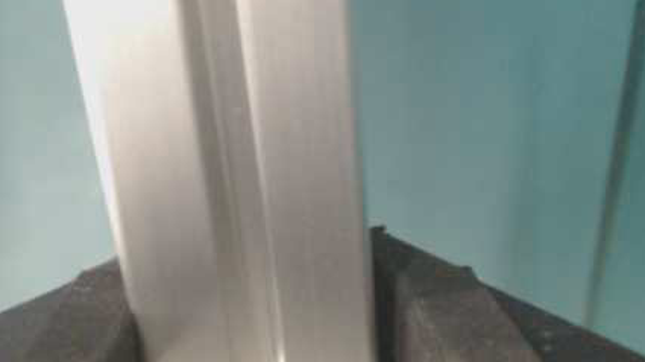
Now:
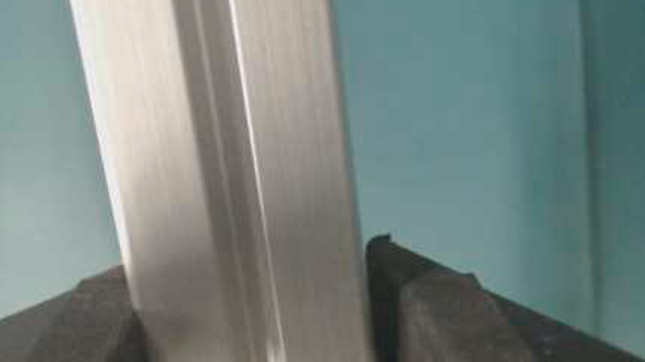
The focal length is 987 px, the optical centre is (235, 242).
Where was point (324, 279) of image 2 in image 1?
moved
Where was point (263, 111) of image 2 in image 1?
moved
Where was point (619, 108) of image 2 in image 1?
out of view
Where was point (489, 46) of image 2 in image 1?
[506, 34]
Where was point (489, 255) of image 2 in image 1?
hidden
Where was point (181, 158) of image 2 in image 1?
moved
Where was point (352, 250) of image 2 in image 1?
moved
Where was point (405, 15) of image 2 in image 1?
out of view
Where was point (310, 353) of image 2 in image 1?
moved
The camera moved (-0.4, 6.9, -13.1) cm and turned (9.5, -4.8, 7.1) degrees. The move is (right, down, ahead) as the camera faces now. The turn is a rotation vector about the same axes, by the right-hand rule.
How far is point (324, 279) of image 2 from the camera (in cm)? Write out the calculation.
Same point in image 1: it moved, so can't triangulate
Depth by eye ≈ 12.2 cm
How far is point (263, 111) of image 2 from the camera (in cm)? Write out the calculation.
Same point in image 1: it moved, so can't triangulate
Depth by eye ≈ 11.6 cm
